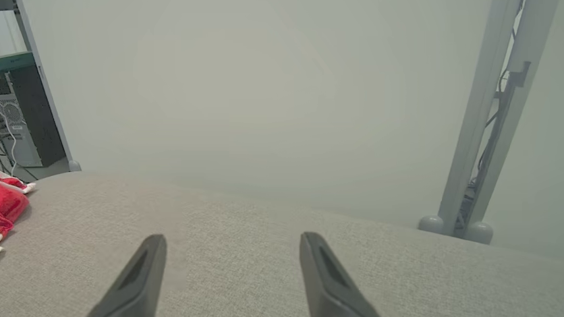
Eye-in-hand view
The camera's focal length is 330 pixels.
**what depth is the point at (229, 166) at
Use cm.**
approx. 76 cm

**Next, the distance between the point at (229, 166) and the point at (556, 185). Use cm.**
approx. 57 cm

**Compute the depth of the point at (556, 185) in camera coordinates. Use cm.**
approx. 56 cm

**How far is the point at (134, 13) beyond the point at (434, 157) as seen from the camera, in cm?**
approx. 9 cm

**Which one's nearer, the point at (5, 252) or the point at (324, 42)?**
the point at (5, 252)

